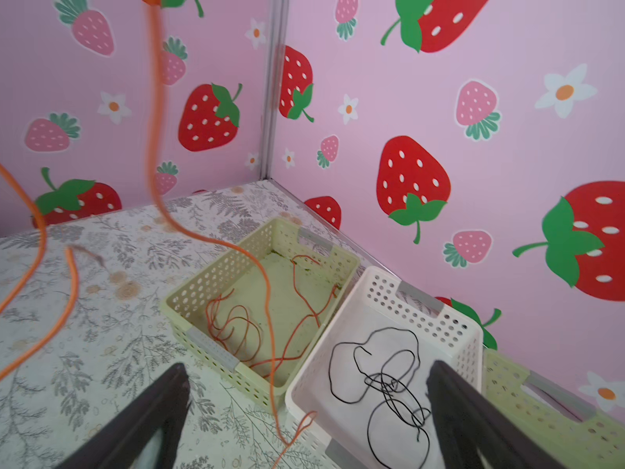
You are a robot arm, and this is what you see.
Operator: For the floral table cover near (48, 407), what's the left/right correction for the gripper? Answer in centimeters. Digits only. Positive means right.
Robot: -31.5
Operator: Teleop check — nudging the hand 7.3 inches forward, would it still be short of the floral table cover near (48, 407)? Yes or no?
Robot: No.
